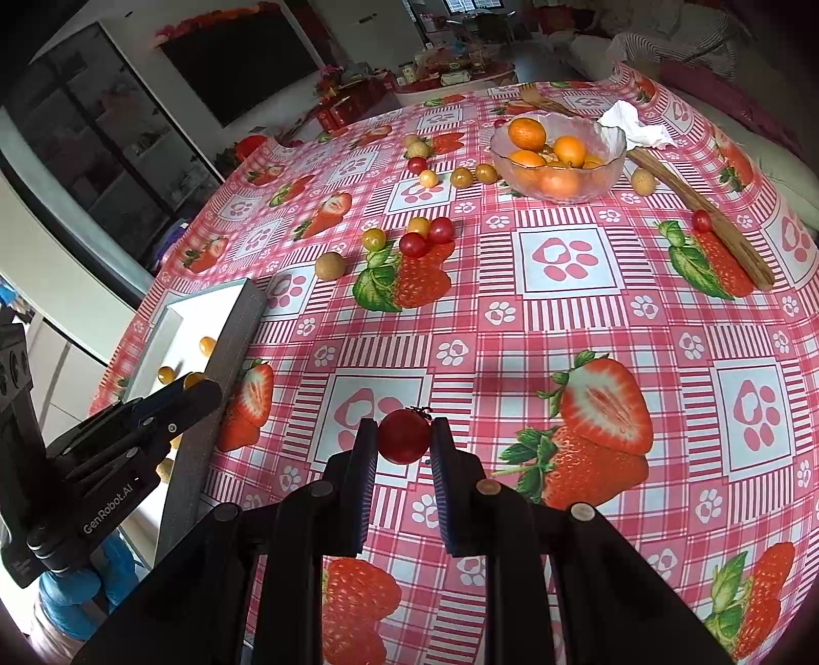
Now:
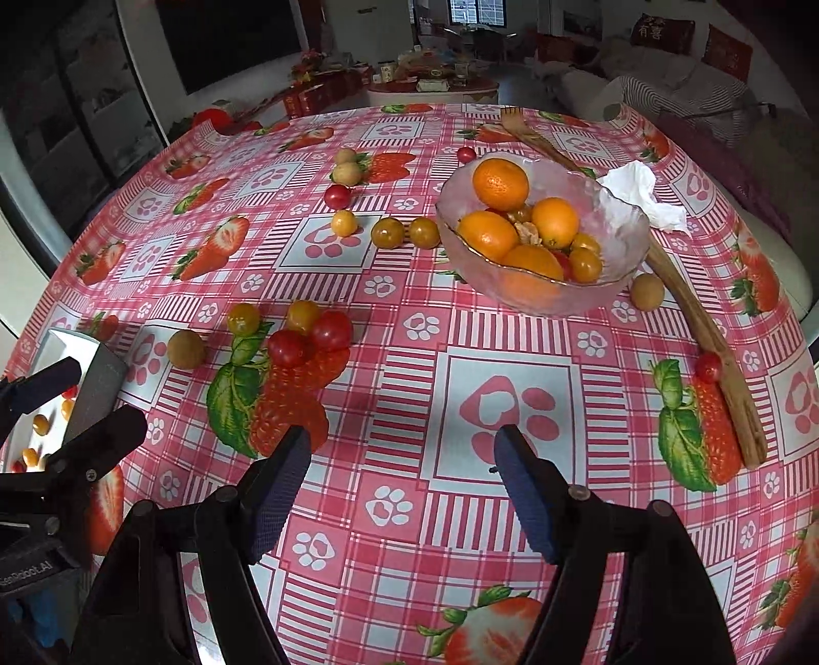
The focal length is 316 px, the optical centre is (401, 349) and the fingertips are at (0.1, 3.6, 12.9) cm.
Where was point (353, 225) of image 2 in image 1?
[436, 180]
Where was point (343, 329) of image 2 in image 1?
[449, 227]
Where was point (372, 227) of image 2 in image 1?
[450, 177]
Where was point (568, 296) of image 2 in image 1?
[585, 185]
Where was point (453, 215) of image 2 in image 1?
[502, 156]
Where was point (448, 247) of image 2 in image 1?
[504, 174]
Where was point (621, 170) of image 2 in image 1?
[612, 110]
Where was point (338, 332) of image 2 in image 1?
[446, 229]
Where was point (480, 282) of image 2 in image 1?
[528, 189]
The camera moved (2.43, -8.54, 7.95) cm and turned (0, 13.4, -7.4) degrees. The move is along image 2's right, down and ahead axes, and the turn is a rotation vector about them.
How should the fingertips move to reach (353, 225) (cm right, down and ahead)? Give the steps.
Match in image 1: (436, 180)
Lens distortion: too large to triangulate
Depth: about 21.4 cm
Right of the camera: about -3.4 cm
Down from the camera: about -9.0 cm
Offset = (right, down, depth) - fingertips = (-3.4, -9.0, 21.4) - (0.1, 3.6, 12.9) = (-3.5, -12.6, 8.5) cm
Between the fingers? no
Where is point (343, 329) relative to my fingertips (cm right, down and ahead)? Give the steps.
Match in image 1: (449, 227)
Lens distortion: too large to triangulate
Depth: about 15.6 cm
Right of the camera = (x - centre x) * depth / focal length = (343 - 401) * 15.6 / 316 = -2.9 cm
Down from the camera = (y - centre y) * depth / focal length = (329 - 349) * 15.6 / 316 = -1.0 cm
Offset = (right, down, depth) - fingertips = (-2.9, -1.0, 15.6) - (0.1, 3.6, 12.9) = (-3.0, -4.6, 2.7) cm
Between the fingers? no
